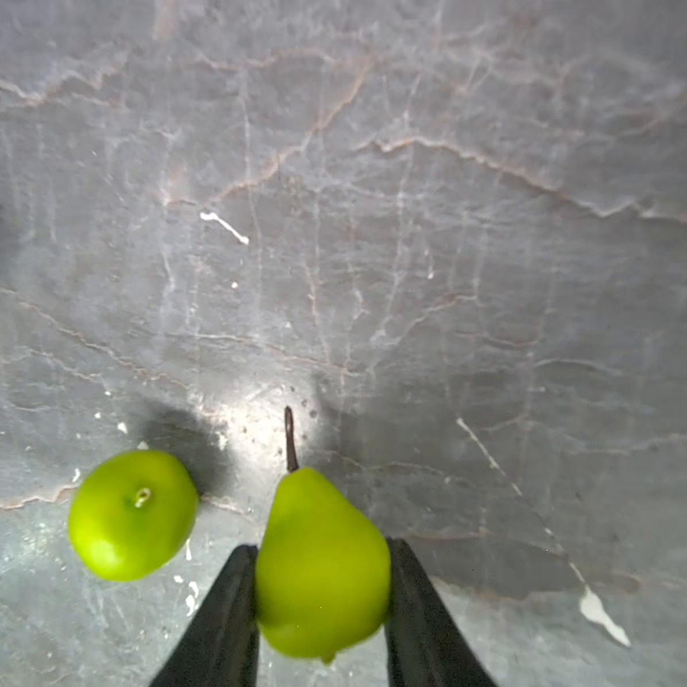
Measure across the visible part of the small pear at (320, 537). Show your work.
Actual size ≈ 2.7 cm
Edge pixels: (266, 527), (389, 551)
Size in pixels = √((389 - 266)² + (551 - 527)²) = 125 px
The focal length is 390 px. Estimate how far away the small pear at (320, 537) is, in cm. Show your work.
Distance from the camera = focal length · actual size / size in pixels = 390 · 2.7 / 125 = 8.4 cm
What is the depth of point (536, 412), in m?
0.093
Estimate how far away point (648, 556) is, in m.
0.092
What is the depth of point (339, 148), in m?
0.094
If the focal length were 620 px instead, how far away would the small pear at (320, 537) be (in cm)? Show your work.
Distance from the camera = focal length · actual size / size in pixels = 620 · 2.7 / 125 = 13.4 cm
